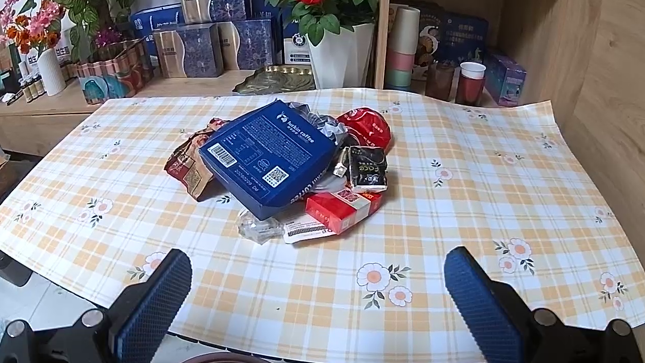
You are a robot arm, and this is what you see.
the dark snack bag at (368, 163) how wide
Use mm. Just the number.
52
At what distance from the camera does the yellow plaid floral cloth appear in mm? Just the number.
478
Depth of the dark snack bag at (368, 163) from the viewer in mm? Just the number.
431
